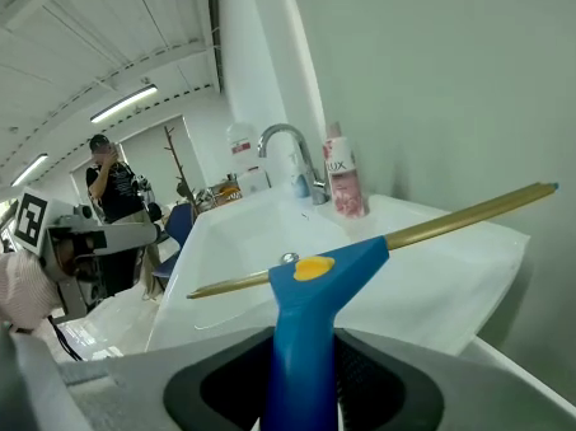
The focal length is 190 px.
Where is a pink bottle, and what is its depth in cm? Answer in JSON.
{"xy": [346, 195], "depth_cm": 41.1}
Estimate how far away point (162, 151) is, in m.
3.44
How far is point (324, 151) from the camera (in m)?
0.39
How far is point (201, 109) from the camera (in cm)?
334.5
